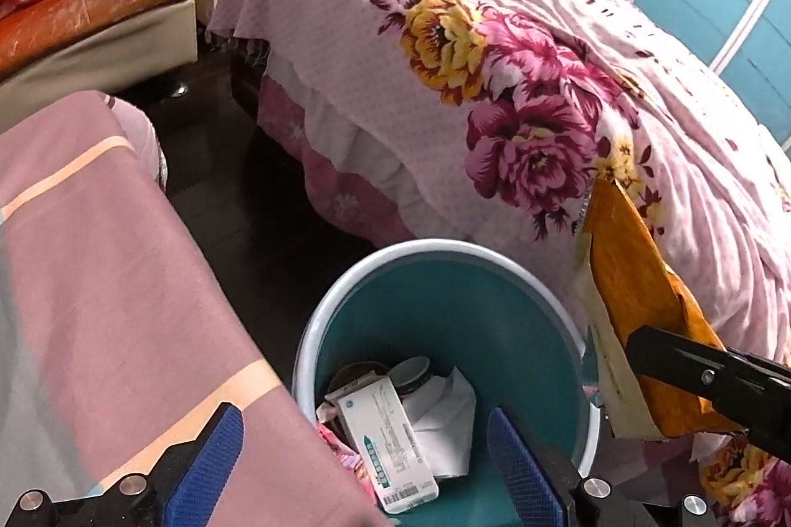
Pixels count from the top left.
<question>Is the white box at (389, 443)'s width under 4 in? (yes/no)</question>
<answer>yes</answer>
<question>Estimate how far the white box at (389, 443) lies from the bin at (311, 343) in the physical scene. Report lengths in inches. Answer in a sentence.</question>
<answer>The distance separating the bin at (311, 343) and the white box at (389, 443) is roughly 7.1 in.</answer>
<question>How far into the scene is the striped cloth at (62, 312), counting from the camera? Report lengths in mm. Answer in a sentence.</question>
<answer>The z-distance from the camera to the striped cloth at (62, 312) is 157 mm.</answer>
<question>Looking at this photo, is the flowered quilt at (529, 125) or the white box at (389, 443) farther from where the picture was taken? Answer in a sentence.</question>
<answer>Ranking the flowered quilt at (529, 125) and the white box at (389, 443) by depth, the farther comes out as the white box.</answer>
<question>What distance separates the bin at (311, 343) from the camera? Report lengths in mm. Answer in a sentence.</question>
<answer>The camera is separated from the bin at (311, 343) by 229 mm.</answer>
